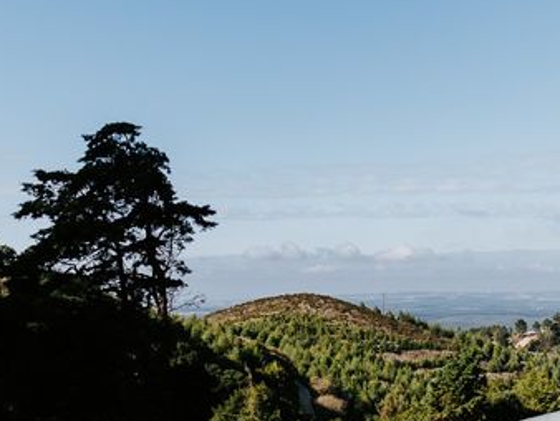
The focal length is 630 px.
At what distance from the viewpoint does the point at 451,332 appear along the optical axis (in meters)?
60.0

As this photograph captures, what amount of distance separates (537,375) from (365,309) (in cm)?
2638

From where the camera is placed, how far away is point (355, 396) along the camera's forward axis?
43426 millimetres

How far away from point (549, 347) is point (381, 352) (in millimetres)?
38561

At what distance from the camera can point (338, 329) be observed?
53.9 metres

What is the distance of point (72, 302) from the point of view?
9.39 metres

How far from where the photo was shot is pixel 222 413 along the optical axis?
32294mm

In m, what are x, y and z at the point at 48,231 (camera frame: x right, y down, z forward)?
(-3.50, 0.33, 9.56)

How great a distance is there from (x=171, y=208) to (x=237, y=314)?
5031cm

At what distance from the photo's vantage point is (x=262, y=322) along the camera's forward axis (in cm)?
5500

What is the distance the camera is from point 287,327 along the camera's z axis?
53244 mm

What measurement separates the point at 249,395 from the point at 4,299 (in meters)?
25.8

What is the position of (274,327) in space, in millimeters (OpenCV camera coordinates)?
(-488, 10007, 53434)

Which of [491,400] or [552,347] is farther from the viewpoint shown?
[552,347]

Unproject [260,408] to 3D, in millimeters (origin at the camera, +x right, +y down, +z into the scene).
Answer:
(-1055, 11047, 34775)

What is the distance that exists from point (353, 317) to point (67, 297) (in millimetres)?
49289

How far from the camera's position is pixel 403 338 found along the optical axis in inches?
2092

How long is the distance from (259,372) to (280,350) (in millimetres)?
11014

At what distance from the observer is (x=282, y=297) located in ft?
199
